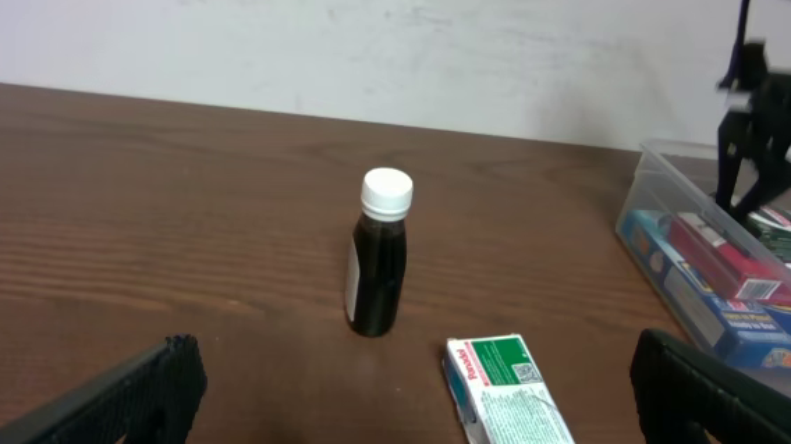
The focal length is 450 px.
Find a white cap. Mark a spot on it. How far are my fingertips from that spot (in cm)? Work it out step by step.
Where the fingertips would meet: at (401, 355), depth ≈ 9.5 cm
White cap: at (386, 194), depth ≈ 25.9 cm
Forward = object depth − fingertip depth = 25.9 − 9.5 = 16.4 cm
Right of the fingertips ≈ -1.0 cm
Down from the fingertips ≈ -3.4 cm
Total distance = √(forward² + right² + down²) = √(16.4² + (-1.0)² + (-3.4)²) = 16.8 cm
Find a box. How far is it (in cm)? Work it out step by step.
Location: (507, 409)
Edges: (458, 412), (542, 378)
Size in pixels = √((542 − 458)² + (412 − 378)²) = 91 px
Actual size ≈ 5.2 cm
Distance from the camera = focal length × actual size / size in pixels = 450 × 5.2 / 91 = 25.7 cm
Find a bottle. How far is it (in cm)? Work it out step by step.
Location: (378, 254)
Edges: (349, 249), (405, 254)
Size in pixels = √((405 − 349)² + (254 − 249)²) = 56 px
Actual size ≈ 3.5 cm
Distance from the camera = focal length × actual size / size in pixels = 450 × 3.5 / 56 = 28.1 cm
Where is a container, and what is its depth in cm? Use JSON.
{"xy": [780, 340], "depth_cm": 31.5}
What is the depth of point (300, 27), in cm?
55.1
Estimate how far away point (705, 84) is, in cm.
61.7
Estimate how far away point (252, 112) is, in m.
0.60
